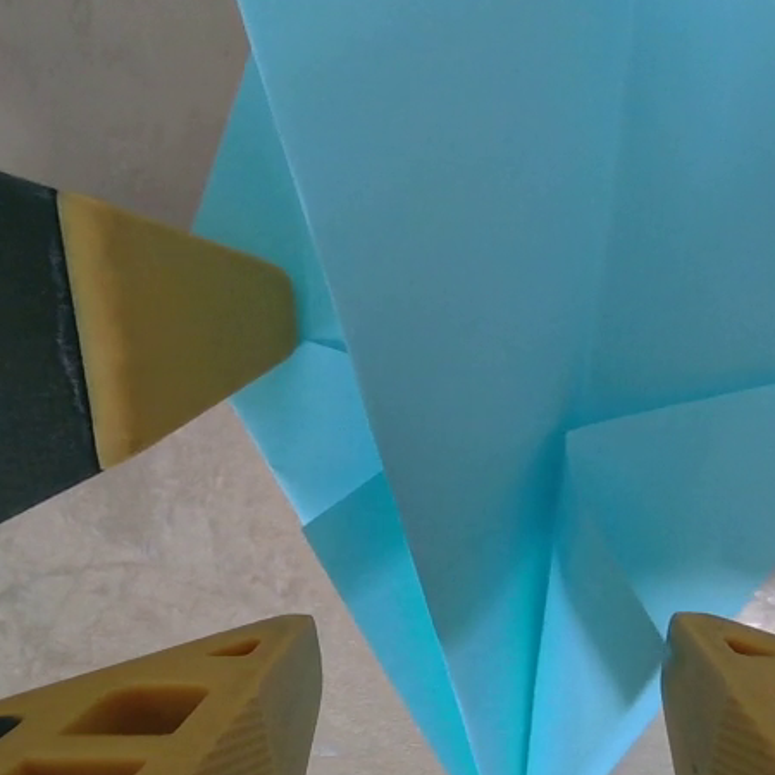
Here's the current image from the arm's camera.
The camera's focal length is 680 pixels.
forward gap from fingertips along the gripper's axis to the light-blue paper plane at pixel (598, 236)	4.3 cm.
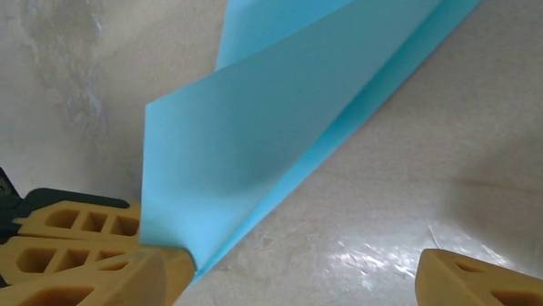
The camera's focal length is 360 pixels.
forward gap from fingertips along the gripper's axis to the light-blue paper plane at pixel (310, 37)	2.9 cm.
